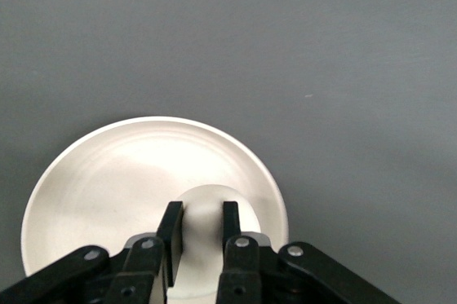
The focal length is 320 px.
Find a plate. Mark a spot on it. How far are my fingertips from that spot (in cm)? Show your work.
Where the fingertips would meet: pixel (203, 233), depth ≈ 16.4 cm
Plate: pixel (105, 191), depth ≈ 24.6 cm
Ahead = object depth − fingertip depth = 24.6 − 16.4 = 8.2 cm
Right of the fingertips ≈ -8.2 cm
Down from the fingertips ≈ -0.2 cm
Distance = √(ahead² + right² + down²) = √(8.2² + (-8.2)² + (-0.2)²) = 11.6 cm
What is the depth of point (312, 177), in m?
0.279
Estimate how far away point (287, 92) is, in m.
0.264
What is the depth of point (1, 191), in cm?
24.9
